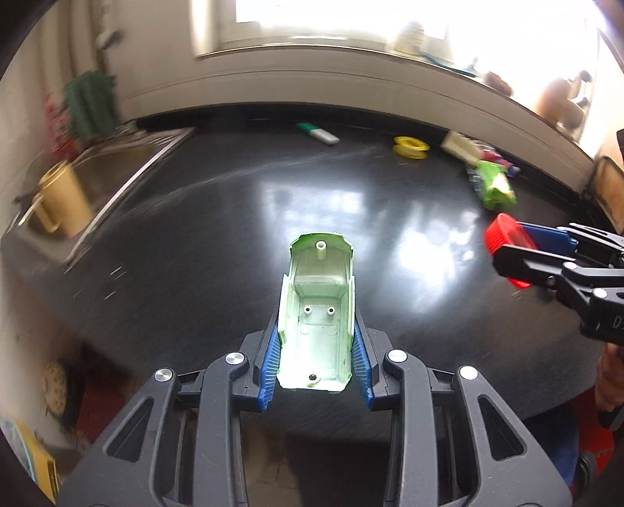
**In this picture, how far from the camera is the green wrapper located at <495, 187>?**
About 10.6 inches from the camera.

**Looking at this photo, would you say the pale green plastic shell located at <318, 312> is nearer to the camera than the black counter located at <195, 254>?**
Yes

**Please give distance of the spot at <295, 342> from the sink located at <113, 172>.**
Around 20.8 inches, point to point.

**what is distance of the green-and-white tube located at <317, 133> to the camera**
Close to 15.4 inches.

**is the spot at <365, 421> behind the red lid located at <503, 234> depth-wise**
Yes

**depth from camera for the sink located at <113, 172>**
It's roughly 14.0 inches from the lens.

